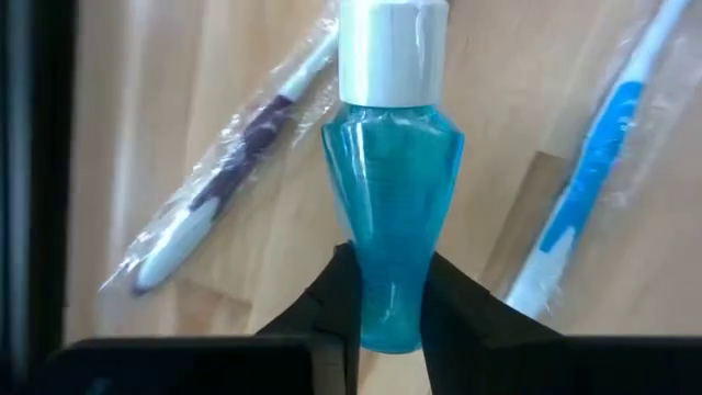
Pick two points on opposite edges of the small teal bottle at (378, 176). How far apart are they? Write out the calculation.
Real span ≈ 3.0 cm
Edge pixels: (331, 176), (455, 176)
Span in pixels = 455 - 331 = 124 px
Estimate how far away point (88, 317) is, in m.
0.17
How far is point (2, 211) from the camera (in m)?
0.15
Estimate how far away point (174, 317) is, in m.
0.17
